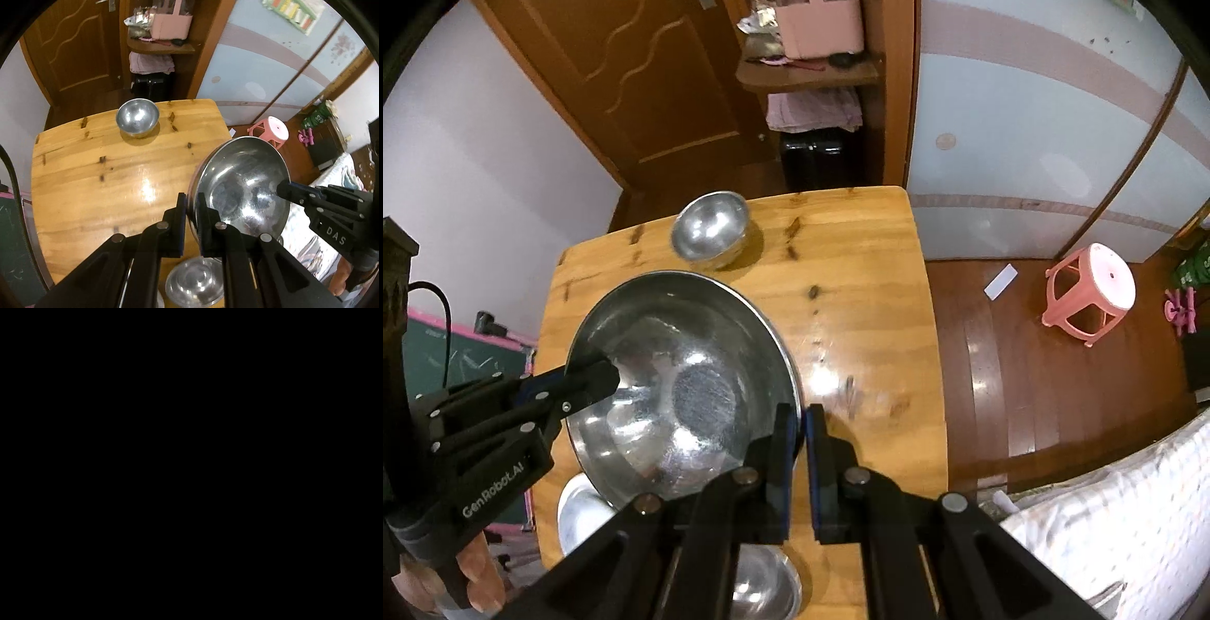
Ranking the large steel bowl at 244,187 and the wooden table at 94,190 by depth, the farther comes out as the wooden table.
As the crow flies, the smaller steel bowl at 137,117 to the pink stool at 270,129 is 41 inches.
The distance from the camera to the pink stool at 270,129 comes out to 41 inches.
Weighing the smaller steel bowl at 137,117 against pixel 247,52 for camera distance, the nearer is the smaller steel bowl at 137,117.
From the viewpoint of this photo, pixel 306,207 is 4 inches away.
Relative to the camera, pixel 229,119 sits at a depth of 47 inches.
